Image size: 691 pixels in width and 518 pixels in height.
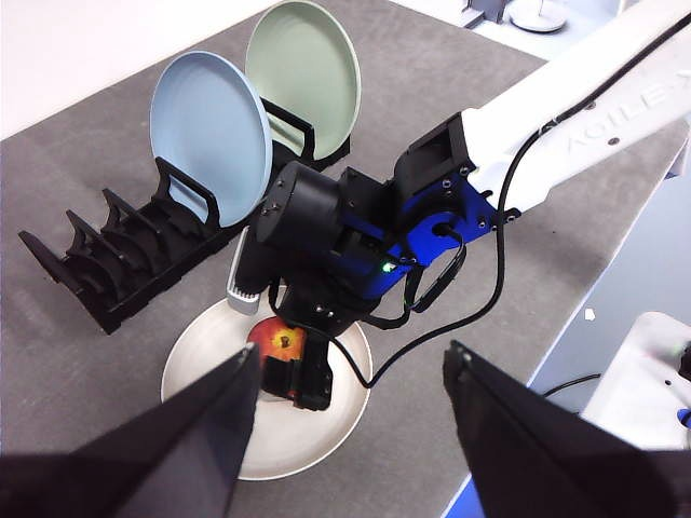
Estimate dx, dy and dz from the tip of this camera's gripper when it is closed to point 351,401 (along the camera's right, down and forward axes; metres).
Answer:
(-0.002, 0.114, 0.352)

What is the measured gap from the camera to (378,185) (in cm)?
32.9

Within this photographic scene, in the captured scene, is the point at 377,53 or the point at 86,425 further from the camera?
the point at 377,53

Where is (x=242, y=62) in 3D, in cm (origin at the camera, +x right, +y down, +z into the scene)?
(-19.6, -35.0, 86.9)

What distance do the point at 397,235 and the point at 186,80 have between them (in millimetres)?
403

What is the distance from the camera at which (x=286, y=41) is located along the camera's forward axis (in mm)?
656

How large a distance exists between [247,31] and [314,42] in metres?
0.368

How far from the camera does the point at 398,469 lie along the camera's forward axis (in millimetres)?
450

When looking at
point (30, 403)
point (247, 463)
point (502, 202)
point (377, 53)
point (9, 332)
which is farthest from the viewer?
point (377, 53)

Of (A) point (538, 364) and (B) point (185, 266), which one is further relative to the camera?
(B) point (185, 266)

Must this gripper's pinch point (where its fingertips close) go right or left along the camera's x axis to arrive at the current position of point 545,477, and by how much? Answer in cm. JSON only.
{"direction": "right", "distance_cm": 3.1}

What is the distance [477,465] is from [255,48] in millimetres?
672

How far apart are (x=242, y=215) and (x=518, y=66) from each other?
0.601m

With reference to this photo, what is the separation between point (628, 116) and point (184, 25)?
0.844 meters

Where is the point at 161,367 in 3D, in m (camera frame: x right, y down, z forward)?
(-0.199, 0.112, 0.511)

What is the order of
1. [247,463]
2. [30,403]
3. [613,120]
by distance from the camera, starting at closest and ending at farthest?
[613,120] < [247,463] < [30,403]

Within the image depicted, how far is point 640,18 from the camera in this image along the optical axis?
0.830ft

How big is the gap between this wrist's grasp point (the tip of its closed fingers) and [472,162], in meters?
0.183

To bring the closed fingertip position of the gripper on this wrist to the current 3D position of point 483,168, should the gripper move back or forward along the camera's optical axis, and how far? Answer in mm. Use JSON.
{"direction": "forward", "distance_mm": 158}

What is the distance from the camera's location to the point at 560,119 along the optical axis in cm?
27.4

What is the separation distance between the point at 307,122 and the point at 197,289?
0.860ft

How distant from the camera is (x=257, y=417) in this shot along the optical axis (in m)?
0.475

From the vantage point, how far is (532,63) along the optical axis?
2.920 ft

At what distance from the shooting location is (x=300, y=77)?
66.7 cm

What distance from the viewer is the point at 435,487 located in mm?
441

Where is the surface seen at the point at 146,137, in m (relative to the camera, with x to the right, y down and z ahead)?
(-0.312, -0.184, 0.742)

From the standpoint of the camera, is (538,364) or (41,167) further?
(41,167)
